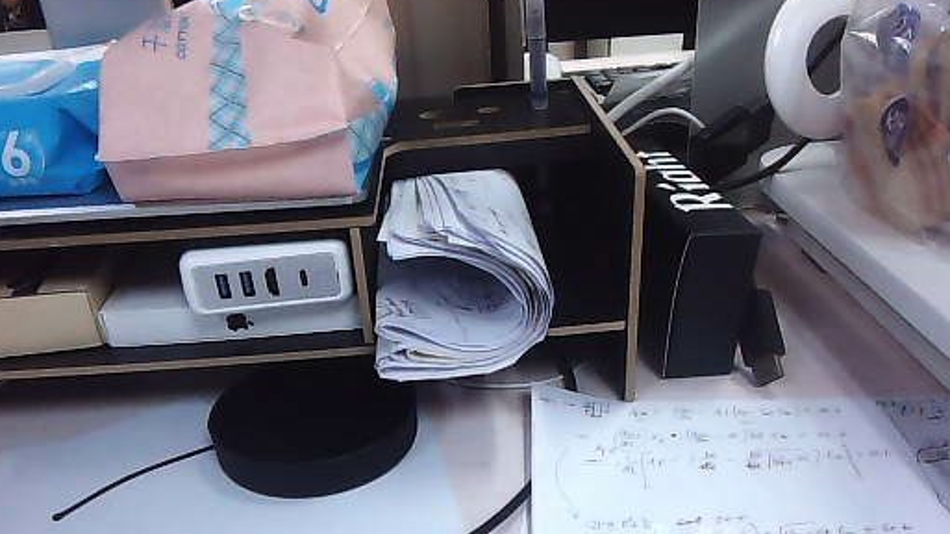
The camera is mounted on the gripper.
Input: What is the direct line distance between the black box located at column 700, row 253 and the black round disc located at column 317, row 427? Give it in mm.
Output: Approx. 198 mm.
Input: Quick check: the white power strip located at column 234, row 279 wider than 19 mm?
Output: Yep.
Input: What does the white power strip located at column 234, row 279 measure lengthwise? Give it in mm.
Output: Approx. 77 mm.
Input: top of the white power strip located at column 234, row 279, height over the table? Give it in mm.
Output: Approx. 90 mm.
